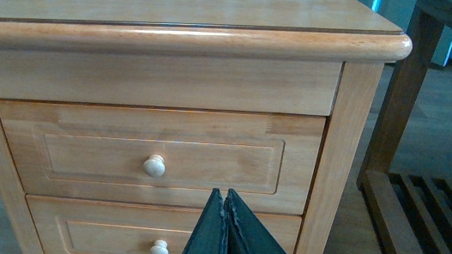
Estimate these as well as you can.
Find the depth of the drawer at [73, 150]. In inches, please. Leave out the unit. 16.2
Find the depth of the small round pale knob at [153, 166]. In inches, please. Leave out the unit. 15.4
Tell me how wide the small round pale knob at [153, 166] is. In inches, please. Leave out the unit. 0.9
how big is the drawer at [73, 150] lengthwise
In inches, please. Leave out the unit. 14.4
